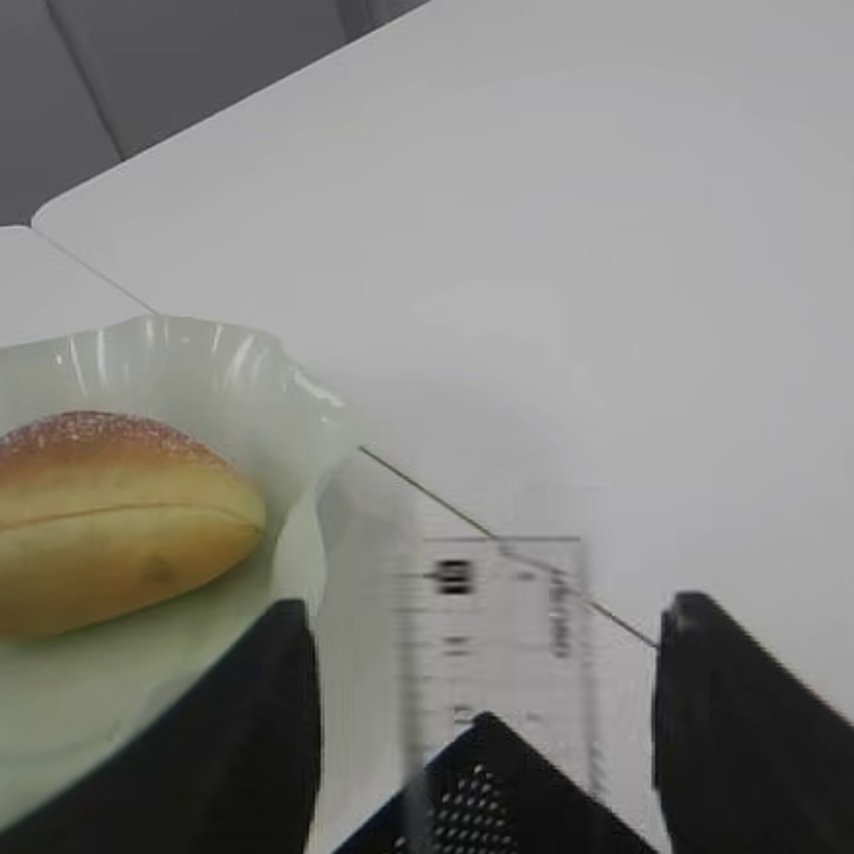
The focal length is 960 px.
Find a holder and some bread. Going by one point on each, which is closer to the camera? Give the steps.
Holder: at (506, 853), depth: about 16.5 cm
Bread: at (75, 520), depth: about 29.9 cm
Comparison: 16.5 < 29.9
Answer: holder
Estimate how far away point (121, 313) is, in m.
0.513
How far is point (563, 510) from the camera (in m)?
0.339
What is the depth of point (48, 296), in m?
0.549
